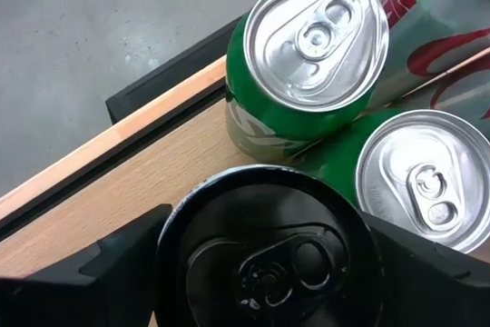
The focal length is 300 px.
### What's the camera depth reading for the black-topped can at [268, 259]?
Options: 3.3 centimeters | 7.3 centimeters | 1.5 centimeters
7.3 centimeters

